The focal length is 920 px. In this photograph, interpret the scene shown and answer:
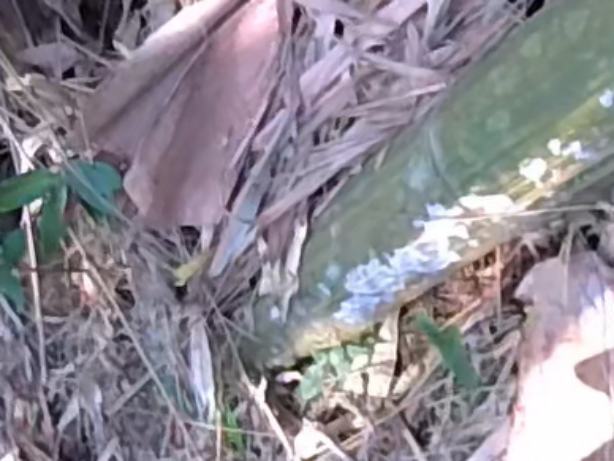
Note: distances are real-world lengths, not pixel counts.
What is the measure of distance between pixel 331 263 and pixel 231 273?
149 mm

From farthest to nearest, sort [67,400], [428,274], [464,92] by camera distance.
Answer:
[67,400] → [428,274] → [464,92]

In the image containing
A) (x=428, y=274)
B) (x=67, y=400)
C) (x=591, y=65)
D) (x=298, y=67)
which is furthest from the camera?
(x=67, y=400)

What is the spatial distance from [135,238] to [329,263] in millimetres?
241

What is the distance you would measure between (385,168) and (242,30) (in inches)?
10.38

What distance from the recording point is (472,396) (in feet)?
3.53

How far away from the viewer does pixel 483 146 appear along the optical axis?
29.00 inches

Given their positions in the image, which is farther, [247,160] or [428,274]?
[247,160]

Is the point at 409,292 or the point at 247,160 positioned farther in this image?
the point at 247,160

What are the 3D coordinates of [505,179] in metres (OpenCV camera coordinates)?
(0.157, -0.040, 0.737)

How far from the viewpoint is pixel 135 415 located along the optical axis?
4.356 feet

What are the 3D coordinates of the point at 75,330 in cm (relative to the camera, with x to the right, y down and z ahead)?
(-37.9, 16.3, 147.8)

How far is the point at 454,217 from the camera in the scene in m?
0.80

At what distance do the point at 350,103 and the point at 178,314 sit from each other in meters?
0.33

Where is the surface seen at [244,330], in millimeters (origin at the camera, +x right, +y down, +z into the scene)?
(-74, 118, 1084)

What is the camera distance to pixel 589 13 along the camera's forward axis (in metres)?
0.63

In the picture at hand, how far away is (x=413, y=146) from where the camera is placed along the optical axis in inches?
32.24

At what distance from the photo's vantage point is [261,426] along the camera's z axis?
1.18 m

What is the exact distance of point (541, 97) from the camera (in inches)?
26.79

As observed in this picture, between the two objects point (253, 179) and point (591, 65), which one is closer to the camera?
point (591, 65)

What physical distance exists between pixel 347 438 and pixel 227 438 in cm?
16.9

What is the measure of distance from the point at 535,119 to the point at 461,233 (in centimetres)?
15.5

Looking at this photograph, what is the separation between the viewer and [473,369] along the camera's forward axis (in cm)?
107.0
